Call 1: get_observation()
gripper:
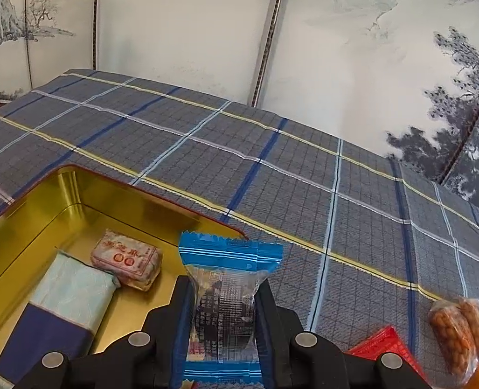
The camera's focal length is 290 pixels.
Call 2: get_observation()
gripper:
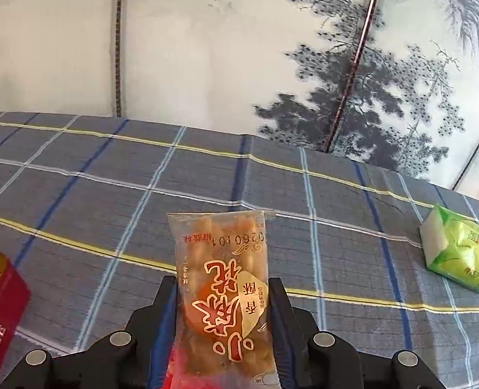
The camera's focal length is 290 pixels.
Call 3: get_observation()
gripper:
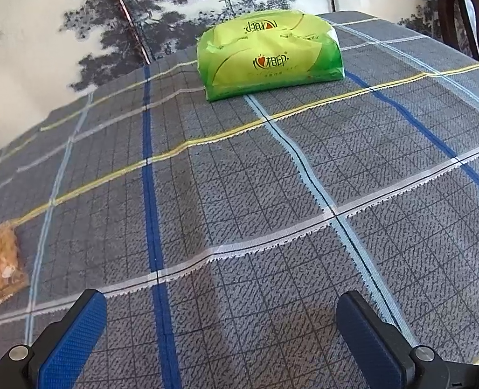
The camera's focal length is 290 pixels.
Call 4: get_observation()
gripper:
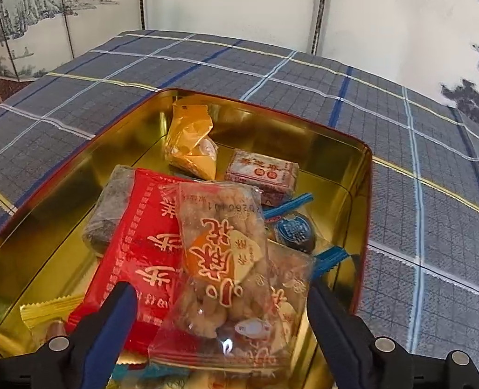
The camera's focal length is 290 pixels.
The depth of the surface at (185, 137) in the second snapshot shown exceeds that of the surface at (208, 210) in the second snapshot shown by 0.122 m.
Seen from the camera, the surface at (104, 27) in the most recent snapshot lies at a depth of 0.797 m.
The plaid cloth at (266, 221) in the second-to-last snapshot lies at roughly 0.159 m from the camera.
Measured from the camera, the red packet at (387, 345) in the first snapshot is 0.191 m away.
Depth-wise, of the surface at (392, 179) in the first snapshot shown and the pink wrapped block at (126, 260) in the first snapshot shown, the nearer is the pink wrapped block at (126, 260) in the first snapshot shown.
